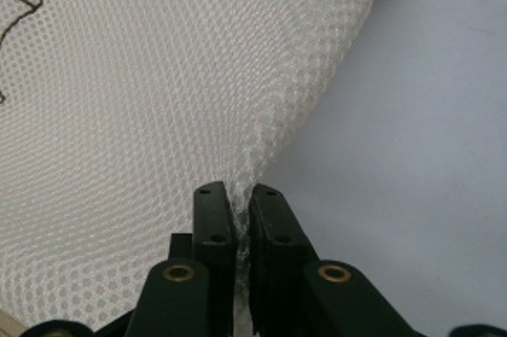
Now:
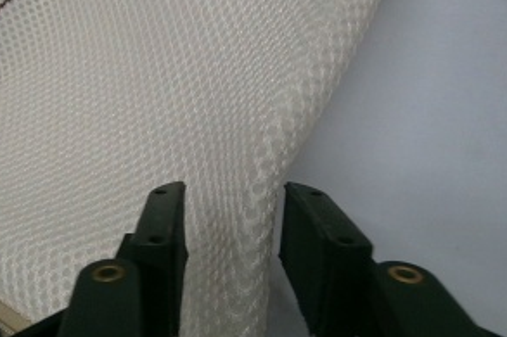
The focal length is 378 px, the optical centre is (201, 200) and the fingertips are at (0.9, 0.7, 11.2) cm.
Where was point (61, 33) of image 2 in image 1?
[65, 54]
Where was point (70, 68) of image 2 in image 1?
[74, 88]
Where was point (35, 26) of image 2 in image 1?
[40, 49]
